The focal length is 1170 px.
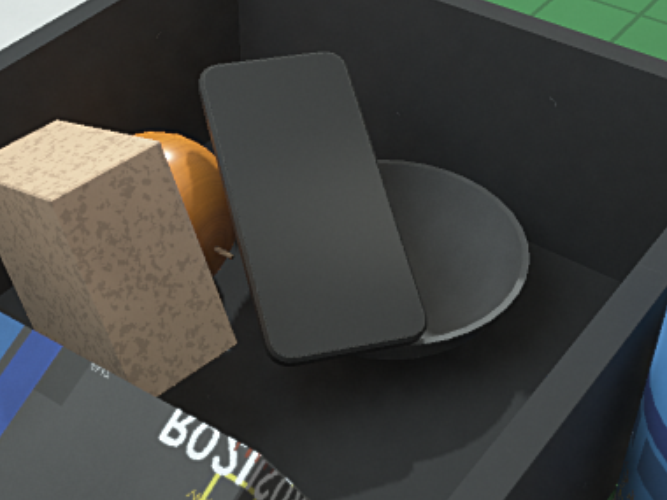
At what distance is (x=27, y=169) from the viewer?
428 mm

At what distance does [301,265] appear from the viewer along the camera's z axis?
0.491m

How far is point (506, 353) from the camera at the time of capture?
0.542 meters

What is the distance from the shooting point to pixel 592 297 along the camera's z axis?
0.571 m

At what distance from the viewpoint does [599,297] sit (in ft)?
1.872

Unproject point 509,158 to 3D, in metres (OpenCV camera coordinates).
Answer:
(0.086, -0.045, 0.577)

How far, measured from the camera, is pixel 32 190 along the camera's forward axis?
15.90 inches

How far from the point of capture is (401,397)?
520mm

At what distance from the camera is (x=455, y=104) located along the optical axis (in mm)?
578

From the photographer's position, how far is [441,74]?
1.881 ft
